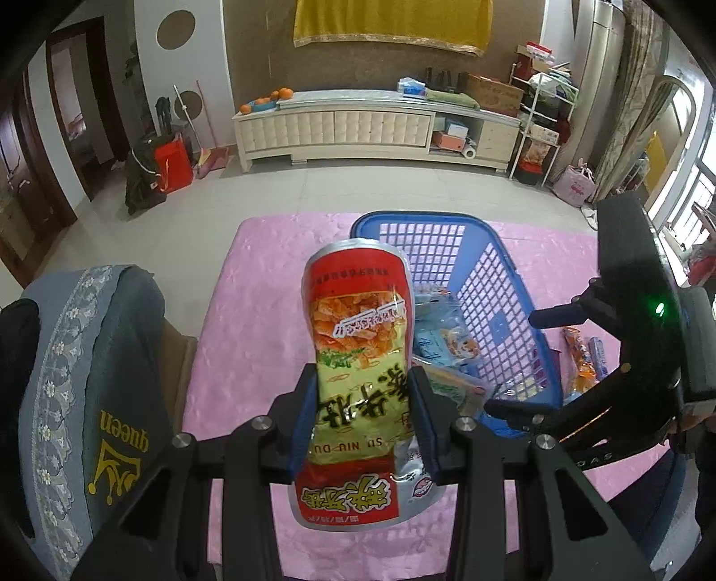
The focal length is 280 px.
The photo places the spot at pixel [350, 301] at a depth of 11 cm.
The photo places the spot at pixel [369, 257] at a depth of 12 cm.
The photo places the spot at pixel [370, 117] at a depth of 121 cm.
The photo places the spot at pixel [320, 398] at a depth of 10 cm.
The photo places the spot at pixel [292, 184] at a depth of 130 cm.
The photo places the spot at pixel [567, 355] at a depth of 33 cm.
